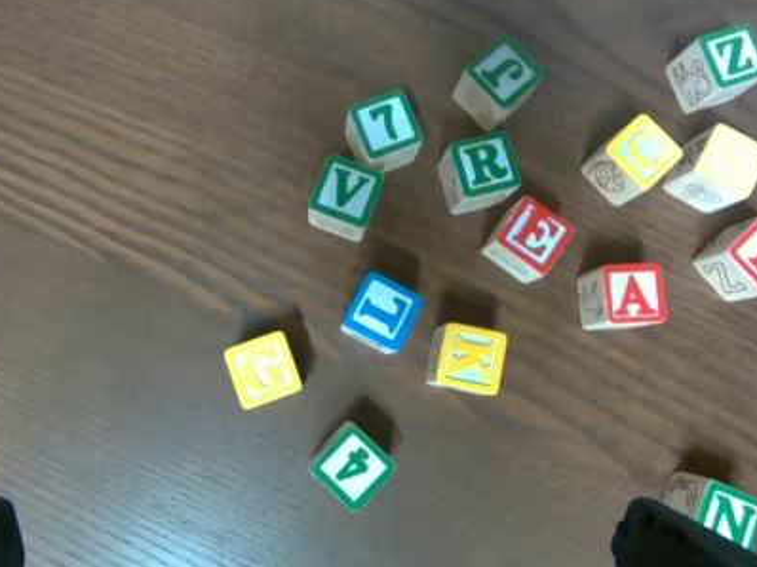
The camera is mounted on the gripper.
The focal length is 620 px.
Prompt: With the wrist camera held in place, toward which side should the yellow-topped cube at pixel (712, 181) be moved to centre it horizontally in the image?
Response: Left.

Prompt: How should the gripper move laterally to line up with the red-lettered wooden cube at pixel (525, 246): to the right or to the left?
Response: Right.

Prompt: quick one: does the red-lettered wooden cube at pixel (525, 246) move right or left to get to the yellow cube at pixel (259, 360)?
Response: Left.

